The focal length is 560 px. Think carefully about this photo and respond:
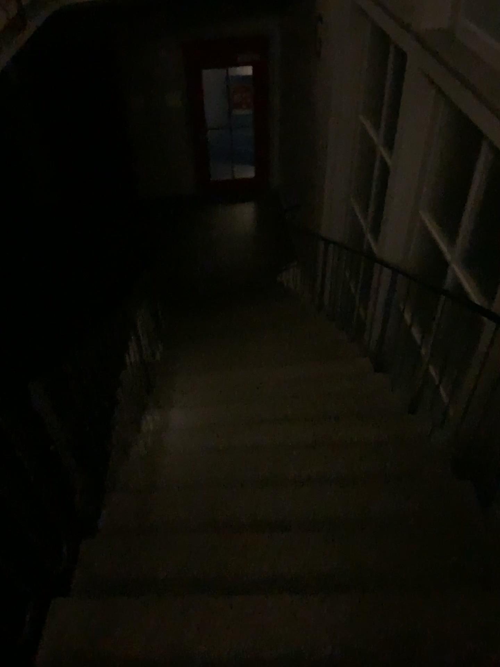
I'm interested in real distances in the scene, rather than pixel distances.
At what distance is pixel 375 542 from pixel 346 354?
2375mm

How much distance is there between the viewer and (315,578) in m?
1.96

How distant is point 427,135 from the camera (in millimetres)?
3631

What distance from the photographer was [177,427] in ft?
10.7

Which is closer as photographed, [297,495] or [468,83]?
[297,495]

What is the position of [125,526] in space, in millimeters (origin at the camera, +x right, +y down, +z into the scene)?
(-503, 810, 2268)

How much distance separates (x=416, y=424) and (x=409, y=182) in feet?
5.73

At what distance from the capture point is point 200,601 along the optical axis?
181cm

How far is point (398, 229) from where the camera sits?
4051 millimetres

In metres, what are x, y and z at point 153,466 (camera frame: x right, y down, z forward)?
(-0.47, 0.69, 2.78)

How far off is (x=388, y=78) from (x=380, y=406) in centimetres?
254

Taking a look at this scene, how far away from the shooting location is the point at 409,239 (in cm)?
398

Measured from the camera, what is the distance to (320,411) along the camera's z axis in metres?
3.39

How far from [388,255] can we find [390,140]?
3.10 ft

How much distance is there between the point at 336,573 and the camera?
1.98 m

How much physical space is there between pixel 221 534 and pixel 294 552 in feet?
0.99

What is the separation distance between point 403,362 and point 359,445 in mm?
733

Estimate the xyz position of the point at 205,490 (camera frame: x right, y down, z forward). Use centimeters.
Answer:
(-20, 74, 253)

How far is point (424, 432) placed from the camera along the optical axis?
296 centimetres
